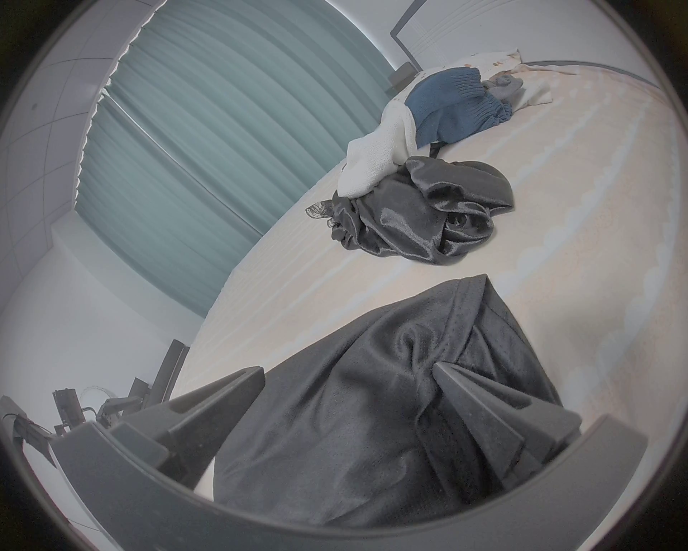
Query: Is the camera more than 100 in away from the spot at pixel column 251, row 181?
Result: No
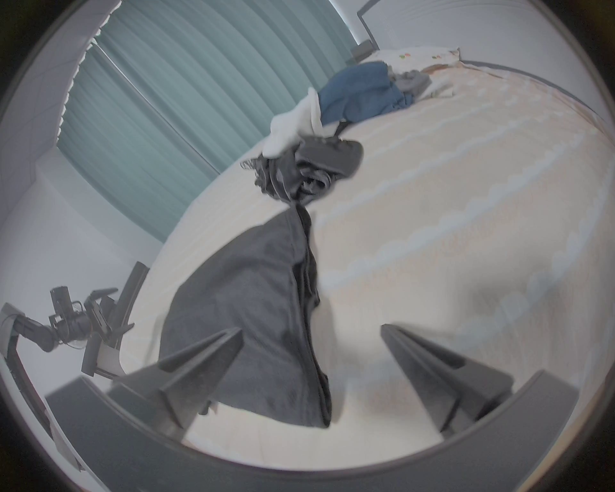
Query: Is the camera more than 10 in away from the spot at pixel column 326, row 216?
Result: No
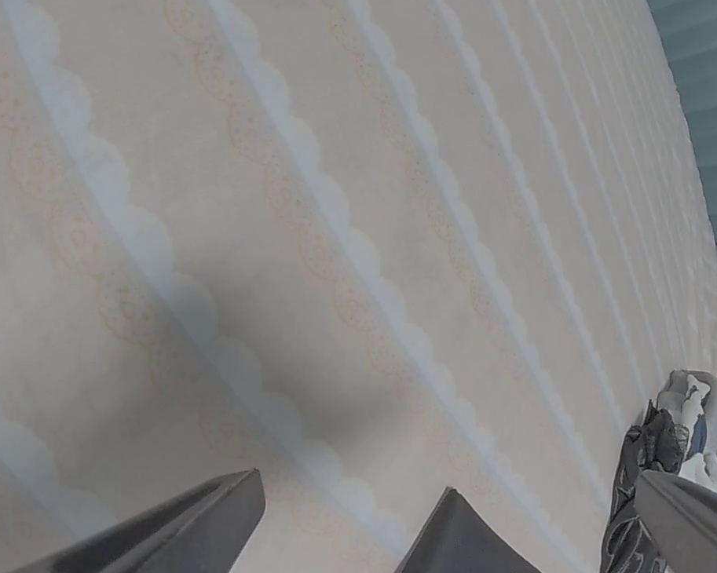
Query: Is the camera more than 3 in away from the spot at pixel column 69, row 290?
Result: Yes
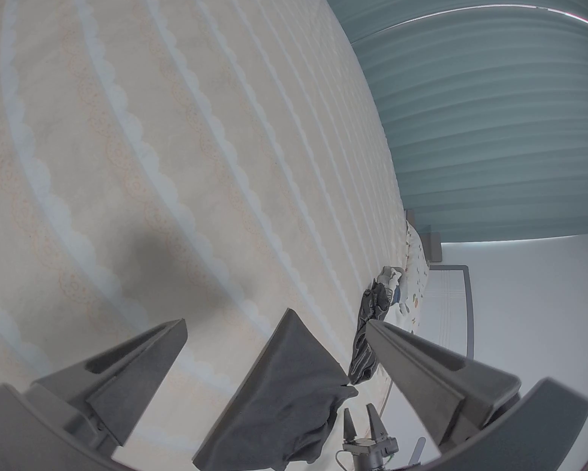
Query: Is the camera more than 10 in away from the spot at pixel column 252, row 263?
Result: No
